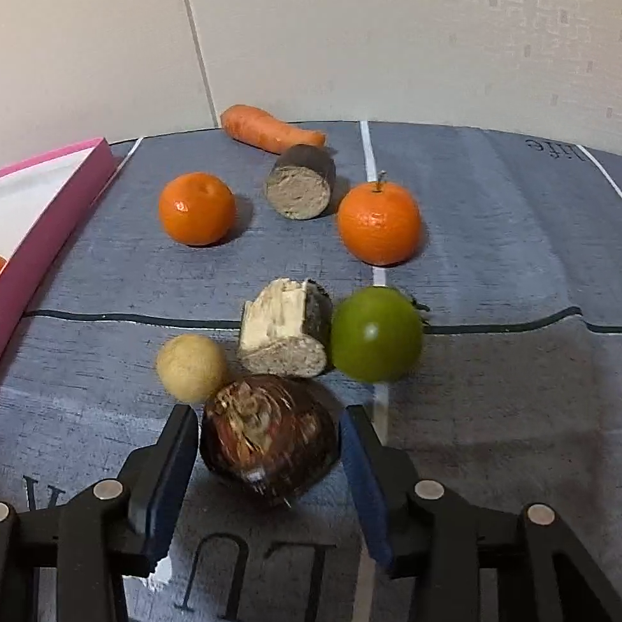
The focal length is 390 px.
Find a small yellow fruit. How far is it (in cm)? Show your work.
Position in the image: (188, 364)
Edges: (167, 390), (215, 343)
Span in the image = √((215 - 167)² + (390 - 343)²) = 67 px
Real span ≈ 2.4 cm
Depth = focal length · real span / span in the image = 390 · 2.4 / 67 = 14.0 cm
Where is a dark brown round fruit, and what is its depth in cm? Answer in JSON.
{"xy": [270, 438], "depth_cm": 10.7}
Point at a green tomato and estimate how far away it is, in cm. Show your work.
Position in the image: (376, 326)
Edges: (372, 382), (380, 287)
Span in the image = √((380 - 372)² + (382 - 287)²) = 95 px
Real span ≈ 3.2 cm
Depth = focal length · real span / span in the image = 390 · 3.2 / 95 = 13.1 cm
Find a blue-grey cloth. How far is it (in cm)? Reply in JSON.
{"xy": [564, 383], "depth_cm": 11.6}
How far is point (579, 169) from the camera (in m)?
0.213
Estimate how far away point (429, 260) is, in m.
0.175
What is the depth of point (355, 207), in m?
0.163
